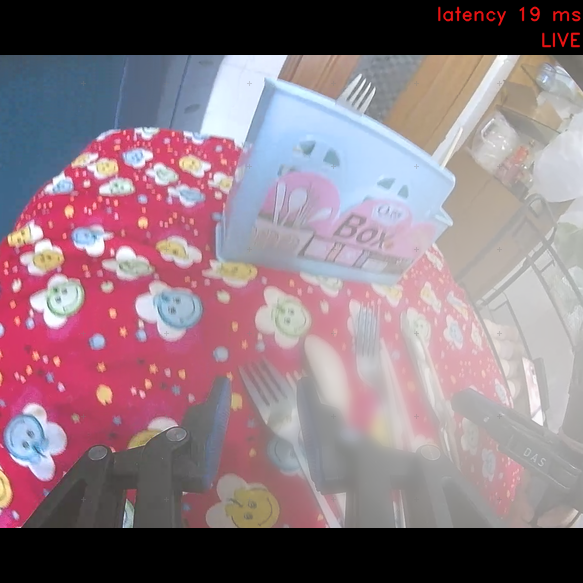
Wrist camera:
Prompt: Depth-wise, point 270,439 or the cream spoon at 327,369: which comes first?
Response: point 270,439

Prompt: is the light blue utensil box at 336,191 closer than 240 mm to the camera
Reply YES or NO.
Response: YES

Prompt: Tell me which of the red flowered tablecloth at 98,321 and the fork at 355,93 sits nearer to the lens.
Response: red flowered tablecloth

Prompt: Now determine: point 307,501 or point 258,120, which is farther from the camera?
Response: point 258,120

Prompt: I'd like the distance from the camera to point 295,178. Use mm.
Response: 155

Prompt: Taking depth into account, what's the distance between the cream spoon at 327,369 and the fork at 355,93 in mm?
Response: 205

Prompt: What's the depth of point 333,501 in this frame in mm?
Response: 119

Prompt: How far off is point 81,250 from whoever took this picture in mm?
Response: 154

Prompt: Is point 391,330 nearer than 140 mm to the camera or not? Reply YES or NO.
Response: NO

